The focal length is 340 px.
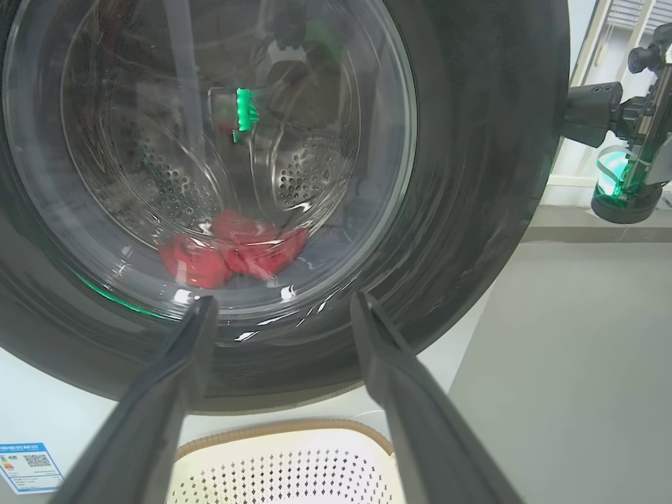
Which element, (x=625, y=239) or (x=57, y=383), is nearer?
(x=57, y=383)

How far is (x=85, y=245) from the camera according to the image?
274mm

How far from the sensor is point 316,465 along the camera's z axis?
0.442 m

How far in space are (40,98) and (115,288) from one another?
0.168 m

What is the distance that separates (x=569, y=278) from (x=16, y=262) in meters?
1.328

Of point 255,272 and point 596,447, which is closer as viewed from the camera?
point 255,272

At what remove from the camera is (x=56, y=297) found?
0.259 m

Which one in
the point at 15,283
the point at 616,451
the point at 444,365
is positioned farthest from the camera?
the point at 616,451

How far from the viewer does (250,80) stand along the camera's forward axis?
0.294 meters

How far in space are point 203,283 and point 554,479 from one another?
23.64 inches

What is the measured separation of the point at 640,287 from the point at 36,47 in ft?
4.893

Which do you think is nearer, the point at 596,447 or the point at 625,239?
the point at 596,447

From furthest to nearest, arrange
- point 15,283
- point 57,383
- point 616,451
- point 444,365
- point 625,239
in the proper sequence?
1. point 625,239
2. point 616,451
3. point 444,365
4. point 57,383
5. point 15,283

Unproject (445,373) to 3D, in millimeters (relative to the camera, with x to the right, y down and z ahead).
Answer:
(139, 156, 459)

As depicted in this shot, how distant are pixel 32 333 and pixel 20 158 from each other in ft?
0.469

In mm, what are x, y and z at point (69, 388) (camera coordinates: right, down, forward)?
(-271, 141, 318)

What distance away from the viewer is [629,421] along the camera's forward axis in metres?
0.668

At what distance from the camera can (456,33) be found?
0.229 m

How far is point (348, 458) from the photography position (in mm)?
442

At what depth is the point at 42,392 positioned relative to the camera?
31.2 cm

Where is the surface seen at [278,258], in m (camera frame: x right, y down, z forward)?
(-0.062, 0.008, 0.364)

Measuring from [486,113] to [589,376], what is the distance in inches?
29.68

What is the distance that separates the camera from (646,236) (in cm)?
148.4
